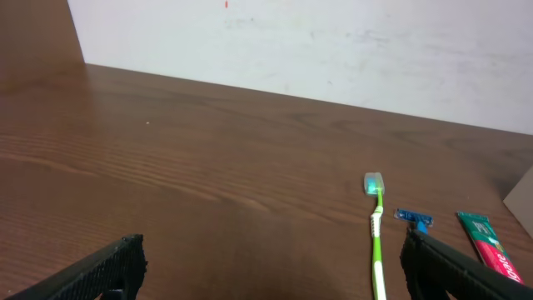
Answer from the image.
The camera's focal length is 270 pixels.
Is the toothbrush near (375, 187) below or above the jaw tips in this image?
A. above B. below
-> A
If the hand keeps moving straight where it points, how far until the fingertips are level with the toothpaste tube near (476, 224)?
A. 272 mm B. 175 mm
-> B
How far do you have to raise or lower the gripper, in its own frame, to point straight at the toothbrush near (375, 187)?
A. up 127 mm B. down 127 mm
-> B
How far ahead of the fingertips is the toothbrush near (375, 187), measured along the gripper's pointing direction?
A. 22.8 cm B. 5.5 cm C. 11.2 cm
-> A
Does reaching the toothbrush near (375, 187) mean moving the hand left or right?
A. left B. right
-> B
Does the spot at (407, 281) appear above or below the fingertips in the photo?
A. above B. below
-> B
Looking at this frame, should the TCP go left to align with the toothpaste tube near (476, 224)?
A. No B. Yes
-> A
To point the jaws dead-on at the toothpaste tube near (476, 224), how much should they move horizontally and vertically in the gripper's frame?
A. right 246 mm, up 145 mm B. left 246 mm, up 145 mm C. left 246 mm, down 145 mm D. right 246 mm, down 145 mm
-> D
